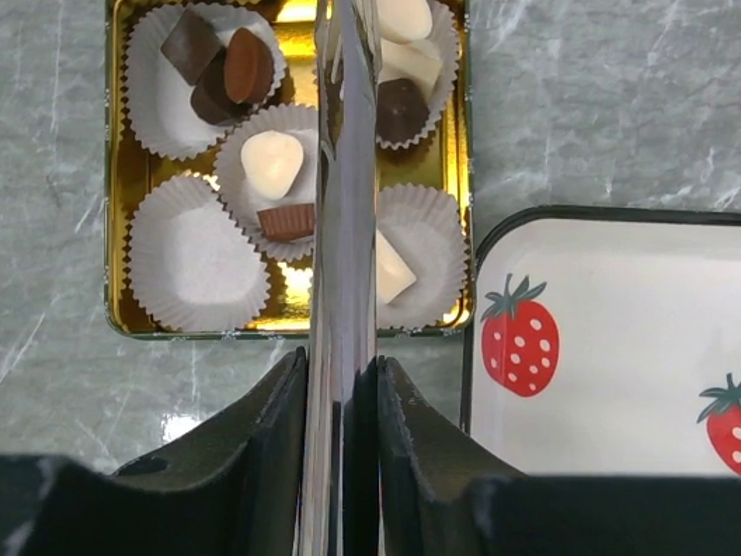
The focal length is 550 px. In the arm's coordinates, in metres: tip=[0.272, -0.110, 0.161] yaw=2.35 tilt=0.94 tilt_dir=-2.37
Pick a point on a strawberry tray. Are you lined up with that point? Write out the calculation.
Strawberry tray: pixel (640, 343)
Spot straight below the gripper: (343, 366)
Gap right in the image ≈ 0.154 m
Gap up in the image ≈ 0.005 m
Image right, in the arm's axes = (cos(yaw), sin(yaw)) = (cos(2.35), sin(2.35)) = (-0.703, 0.711)
Image up, in the arm's axes = (-sin(yaw), cos(yaw)) = (-0.711, -0.703)
Move = gap right × image right + gap up × image up = 0.154 × (-0.703, 0.711) + 0.005 × (-0.711, -0.703) = (-0.112, 0.106) m
New position = tip + move = (0.272, -0.110) + (-0.112, 0.106) = (0.160, -0.004) m
Length of the move = √((-0.112)² + 0.106²) = 0.154 m
Lined up (within 0.02 m)? 0.154 ≥ 0.02, so no
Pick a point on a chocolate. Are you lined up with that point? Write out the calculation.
Chocolate: pixel (403, 111)
Spot straight below the gripper: (343, 366)
Gap right in the image ≈ 0.024 m
Gap up in the image ≈ 0.120 m
Image right, in the arm's axes = (cos(yaw), sin(yaw)) = (cos(2.35), sin(2.35)) = (-0.703, 0.711)
Image up, in the arm's axes = (-sin(yaw), cos(yaw)) = (-0.711, -0.703)
Move = gap right × image right + gap up × image up = 0.024 × (-0.703, 0.711) + 0.120 × (-0.711, -0.703) = (-0.102, -0.067) m
New position = tip + move = (0.272, -0.110) + (-0.102, -0.067) = (0.170, -0.177) m
Length of the move = √((-0.102)² + (-0.067)²) = 0.122 m
Lined up (within 0.02 m)? 0.122 ≥ 0.02, so no
